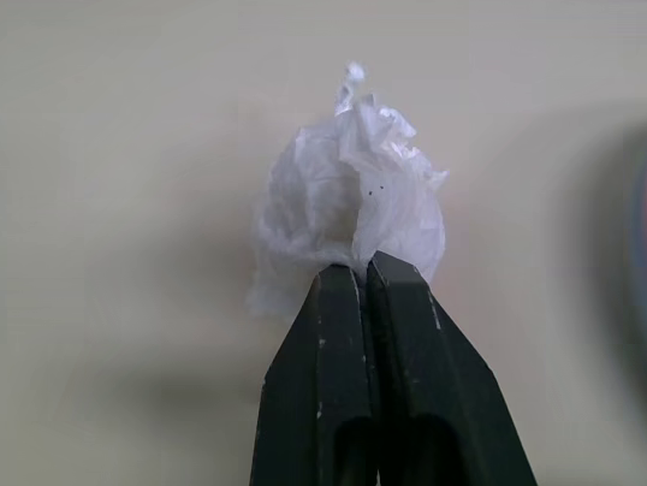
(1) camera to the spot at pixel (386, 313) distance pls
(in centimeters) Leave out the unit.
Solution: 7
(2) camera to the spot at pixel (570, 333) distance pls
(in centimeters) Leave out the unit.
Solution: 13
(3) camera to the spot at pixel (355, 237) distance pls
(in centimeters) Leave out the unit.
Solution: 9
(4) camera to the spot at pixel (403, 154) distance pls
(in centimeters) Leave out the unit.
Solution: 11
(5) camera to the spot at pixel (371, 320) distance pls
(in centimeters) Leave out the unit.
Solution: 8
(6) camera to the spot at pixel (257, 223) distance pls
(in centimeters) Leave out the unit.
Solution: 11
